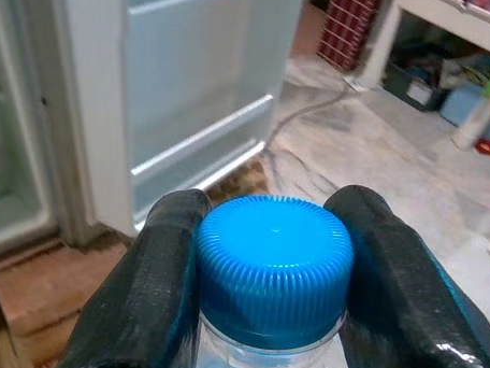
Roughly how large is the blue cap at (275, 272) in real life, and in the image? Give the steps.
True size ≈ 3.0 cm
Edges: (275, 197), (275, 349)
Size in pixels = 349 - 197 = 152 px
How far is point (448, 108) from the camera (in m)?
1.48
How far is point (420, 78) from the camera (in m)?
1.49
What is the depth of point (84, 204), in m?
0.65
